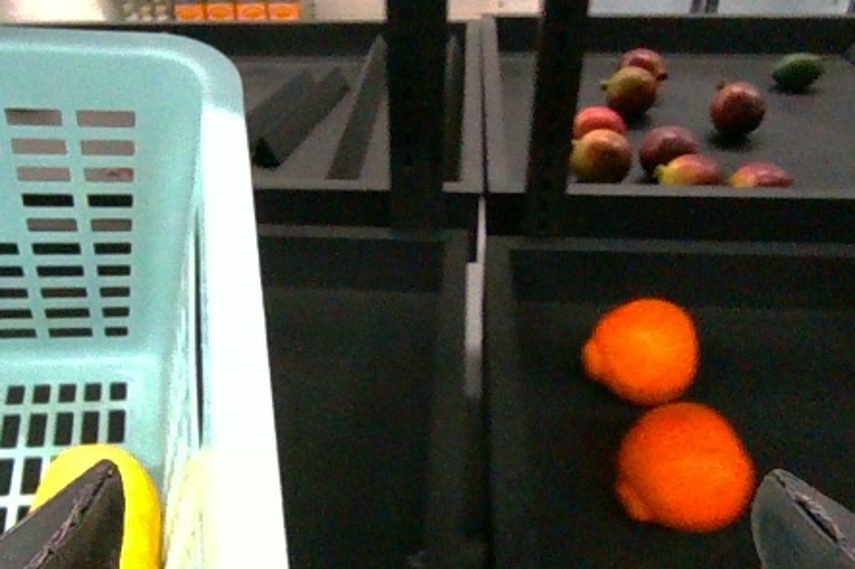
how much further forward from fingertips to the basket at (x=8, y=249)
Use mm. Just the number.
274
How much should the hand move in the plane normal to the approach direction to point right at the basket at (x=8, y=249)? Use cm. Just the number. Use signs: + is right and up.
[-19.3, -9.1]
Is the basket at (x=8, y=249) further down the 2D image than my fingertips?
no
